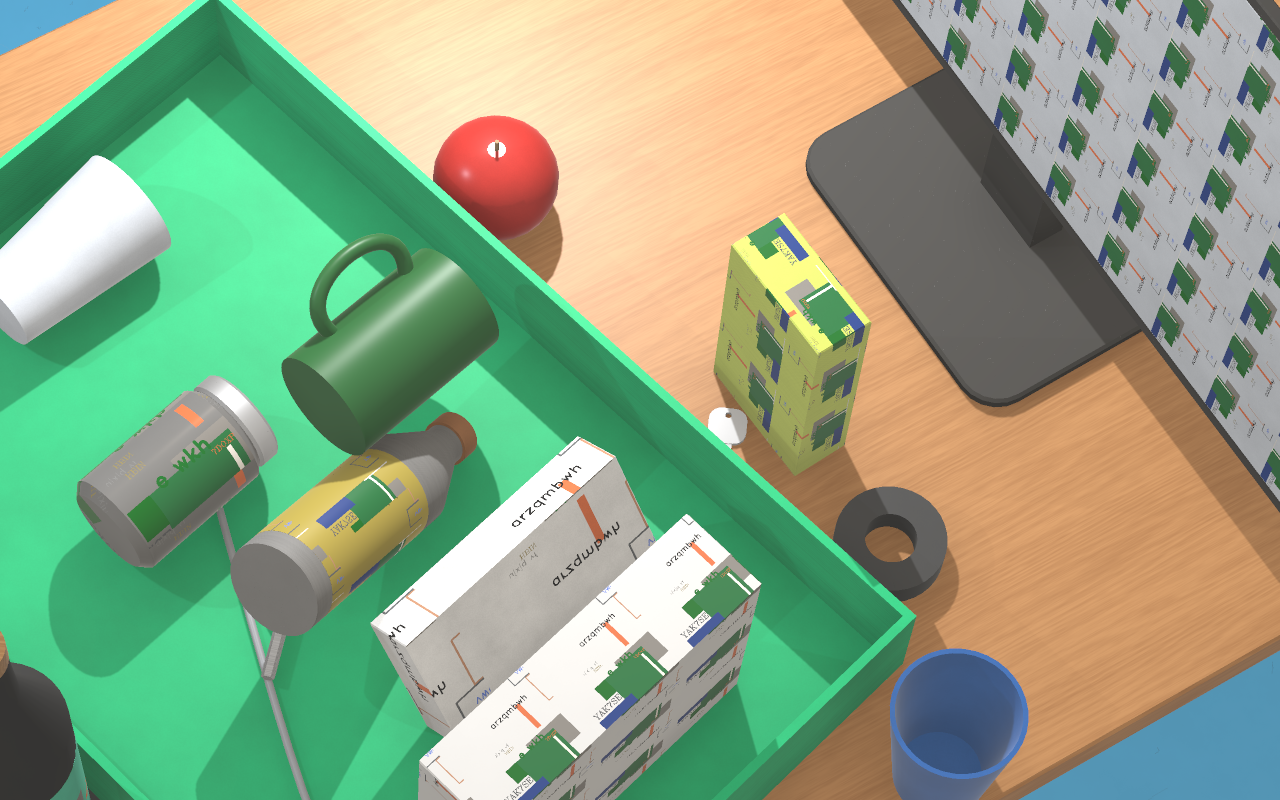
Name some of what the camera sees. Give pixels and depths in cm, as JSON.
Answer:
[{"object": "key", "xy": [728, 426], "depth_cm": 238.6}, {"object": "cup", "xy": [77, 248], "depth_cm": 234.5}]

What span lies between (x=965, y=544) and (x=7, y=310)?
60.0 centimetres

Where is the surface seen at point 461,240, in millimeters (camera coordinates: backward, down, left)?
(-2384, -98, 110)

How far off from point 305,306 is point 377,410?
0.170 metres

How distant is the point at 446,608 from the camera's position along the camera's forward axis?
7.285 feet

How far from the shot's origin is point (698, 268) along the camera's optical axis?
7.991ft

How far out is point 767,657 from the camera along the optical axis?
232.0 centimetres

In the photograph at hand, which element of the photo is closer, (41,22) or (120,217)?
(120,217)

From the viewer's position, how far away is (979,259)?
7.993 feet

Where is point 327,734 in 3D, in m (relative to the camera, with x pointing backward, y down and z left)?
(-2.286, 0.198, 0.185)

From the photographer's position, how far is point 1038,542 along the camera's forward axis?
7.757ft

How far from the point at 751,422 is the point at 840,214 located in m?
0.154

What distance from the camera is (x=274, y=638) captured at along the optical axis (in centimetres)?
229.9

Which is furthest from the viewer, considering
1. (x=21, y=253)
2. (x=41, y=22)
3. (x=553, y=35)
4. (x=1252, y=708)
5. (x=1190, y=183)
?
(x=41, y=22)

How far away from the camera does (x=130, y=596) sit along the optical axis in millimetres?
2318

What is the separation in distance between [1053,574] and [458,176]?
440mm

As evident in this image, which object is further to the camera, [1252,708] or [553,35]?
[1252,708]

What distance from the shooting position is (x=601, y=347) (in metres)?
2.329
